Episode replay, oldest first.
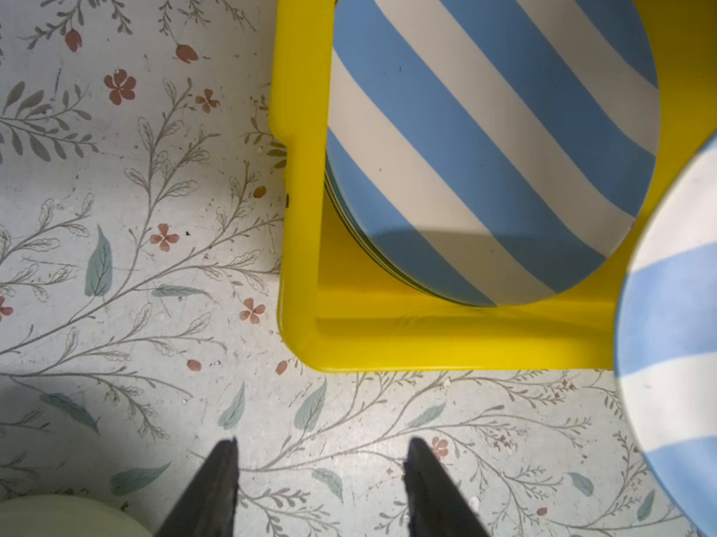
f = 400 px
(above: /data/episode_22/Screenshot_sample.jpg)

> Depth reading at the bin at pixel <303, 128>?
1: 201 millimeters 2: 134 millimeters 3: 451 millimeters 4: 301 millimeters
2
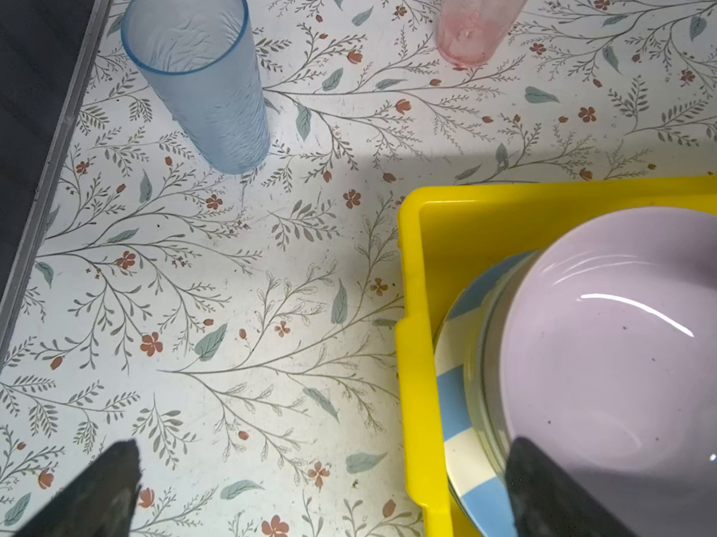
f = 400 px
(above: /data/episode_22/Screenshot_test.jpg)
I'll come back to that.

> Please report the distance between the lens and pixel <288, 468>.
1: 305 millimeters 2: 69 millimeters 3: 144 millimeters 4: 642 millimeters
1
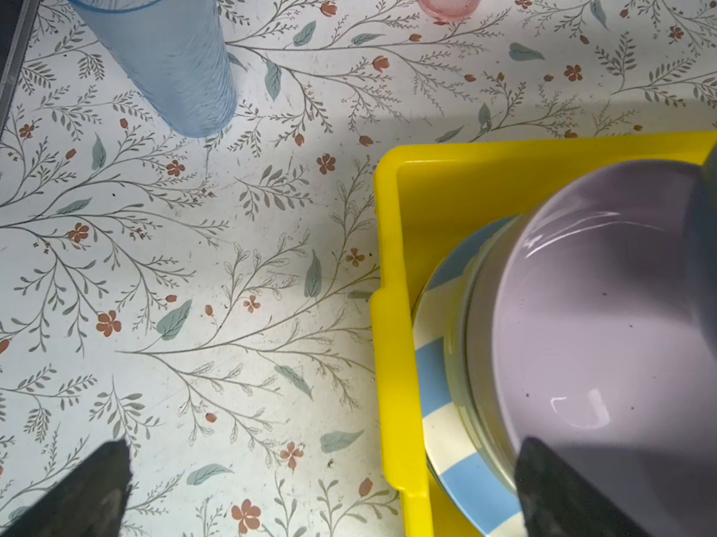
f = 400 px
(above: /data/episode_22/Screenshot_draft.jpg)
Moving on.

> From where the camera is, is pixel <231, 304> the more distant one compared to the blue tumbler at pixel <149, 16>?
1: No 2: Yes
2
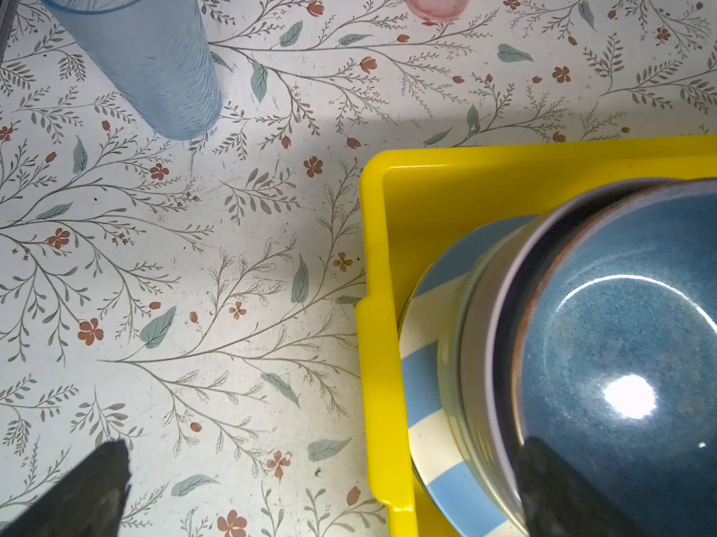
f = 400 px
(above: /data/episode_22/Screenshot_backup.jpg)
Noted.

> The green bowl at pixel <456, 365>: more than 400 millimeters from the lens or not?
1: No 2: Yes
1
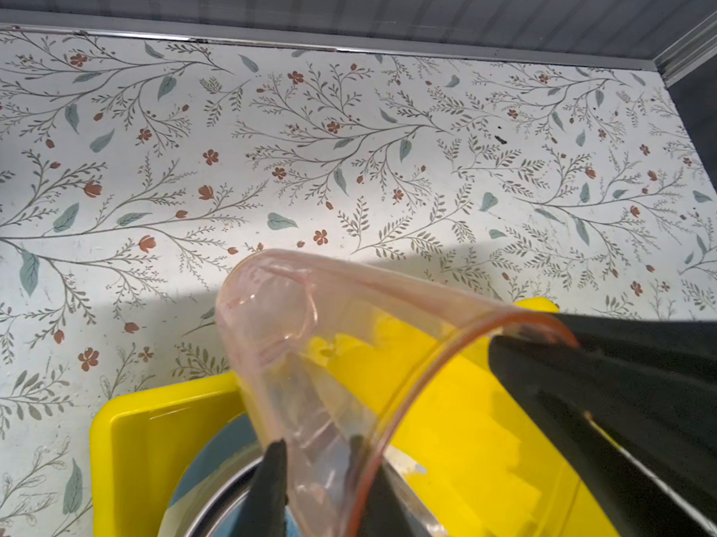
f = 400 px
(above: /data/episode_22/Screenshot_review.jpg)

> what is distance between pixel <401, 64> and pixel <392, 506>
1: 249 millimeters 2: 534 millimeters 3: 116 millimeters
2
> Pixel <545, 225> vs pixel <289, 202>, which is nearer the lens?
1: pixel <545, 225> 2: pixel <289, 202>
2
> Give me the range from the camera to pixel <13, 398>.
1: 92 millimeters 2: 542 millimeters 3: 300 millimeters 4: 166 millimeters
3
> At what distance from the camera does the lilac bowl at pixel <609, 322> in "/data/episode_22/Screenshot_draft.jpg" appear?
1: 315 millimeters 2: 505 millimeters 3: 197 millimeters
3
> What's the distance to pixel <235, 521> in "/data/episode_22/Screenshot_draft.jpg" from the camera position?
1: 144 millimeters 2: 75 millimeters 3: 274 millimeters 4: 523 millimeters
3
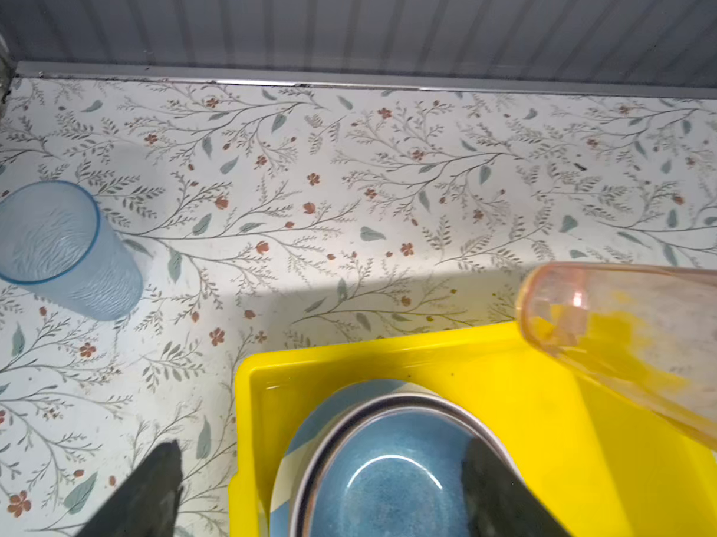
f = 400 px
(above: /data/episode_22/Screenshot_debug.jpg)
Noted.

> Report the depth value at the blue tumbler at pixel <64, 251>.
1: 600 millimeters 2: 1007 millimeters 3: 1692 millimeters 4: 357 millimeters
4
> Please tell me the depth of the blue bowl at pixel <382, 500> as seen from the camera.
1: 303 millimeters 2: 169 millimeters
1
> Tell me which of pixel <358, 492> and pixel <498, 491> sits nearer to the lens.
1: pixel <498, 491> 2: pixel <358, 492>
1
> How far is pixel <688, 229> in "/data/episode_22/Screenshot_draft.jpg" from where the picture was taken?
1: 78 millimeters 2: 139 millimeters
2
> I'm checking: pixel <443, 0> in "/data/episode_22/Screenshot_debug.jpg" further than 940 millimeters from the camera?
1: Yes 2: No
2
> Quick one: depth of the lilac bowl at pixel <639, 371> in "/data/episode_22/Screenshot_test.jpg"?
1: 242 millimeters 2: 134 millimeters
1
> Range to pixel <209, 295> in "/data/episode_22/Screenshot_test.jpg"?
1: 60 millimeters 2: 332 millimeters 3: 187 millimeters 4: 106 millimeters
2
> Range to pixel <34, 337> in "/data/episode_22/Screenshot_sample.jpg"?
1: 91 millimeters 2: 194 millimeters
2
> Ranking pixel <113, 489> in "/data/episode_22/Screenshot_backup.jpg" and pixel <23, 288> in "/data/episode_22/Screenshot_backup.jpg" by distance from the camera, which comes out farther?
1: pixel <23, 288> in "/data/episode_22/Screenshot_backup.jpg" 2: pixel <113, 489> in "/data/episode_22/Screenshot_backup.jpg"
1
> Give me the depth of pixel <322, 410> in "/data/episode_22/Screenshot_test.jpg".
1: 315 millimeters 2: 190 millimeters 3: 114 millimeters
1
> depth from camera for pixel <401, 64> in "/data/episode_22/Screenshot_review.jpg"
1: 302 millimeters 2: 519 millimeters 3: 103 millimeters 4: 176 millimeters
2
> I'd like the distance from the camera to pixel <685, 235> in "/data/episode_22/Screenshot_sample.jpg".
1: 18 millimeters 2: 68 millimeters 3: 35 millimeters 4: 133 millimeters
4
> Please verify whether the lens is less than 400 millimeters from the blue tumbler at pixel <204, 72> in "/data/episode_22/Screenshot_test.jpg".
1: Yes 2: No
1
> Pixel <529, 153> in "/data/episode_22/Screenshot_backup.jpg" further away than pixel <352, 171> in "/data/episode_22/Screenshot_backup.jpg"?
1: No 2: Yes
1
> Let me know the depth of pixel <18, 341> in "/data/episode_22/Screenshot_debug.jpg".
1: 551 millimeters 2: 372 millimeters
2
